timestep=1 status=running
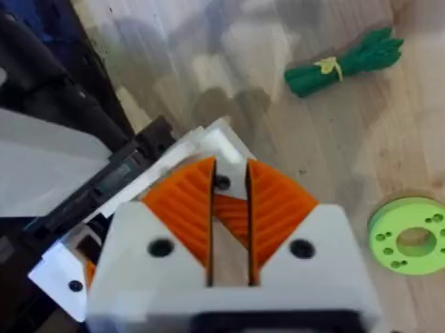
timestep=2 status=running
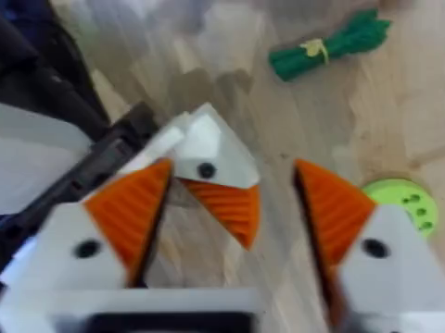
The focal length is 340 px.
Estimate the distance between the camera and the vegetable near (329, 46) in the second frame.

around 29.4 cm

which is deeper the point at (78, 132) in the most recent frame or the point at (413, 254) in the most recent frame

the point at (78, 132) in the most recent frame

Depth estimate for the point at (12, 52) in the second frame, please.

around 17.4 cm

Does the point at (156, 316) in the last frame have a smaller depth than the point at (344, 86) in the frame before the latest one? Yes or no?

yes

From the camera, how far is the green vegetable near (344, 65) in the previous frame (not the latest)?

around 30.1 cm

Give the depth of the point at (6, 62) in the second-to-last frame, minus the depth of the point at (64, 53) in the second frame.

-13.3 cm

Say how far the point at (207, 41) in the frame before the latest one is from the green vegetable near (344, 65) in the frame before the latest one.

around 13.4 cm

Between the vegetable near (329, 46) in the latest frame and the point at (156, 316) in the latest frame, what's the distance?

around 27.2 cm

